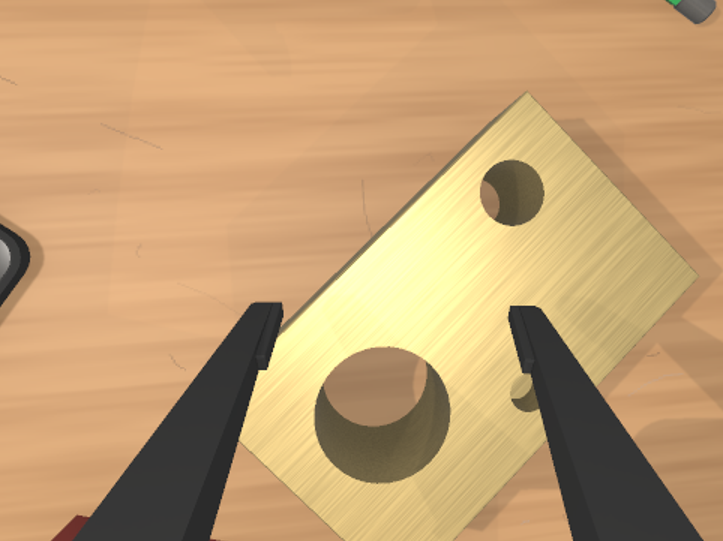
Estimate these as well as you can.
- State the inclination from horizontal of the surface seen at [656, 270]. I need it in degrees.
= 0
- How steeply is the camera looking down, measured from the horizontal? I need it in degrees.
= 86
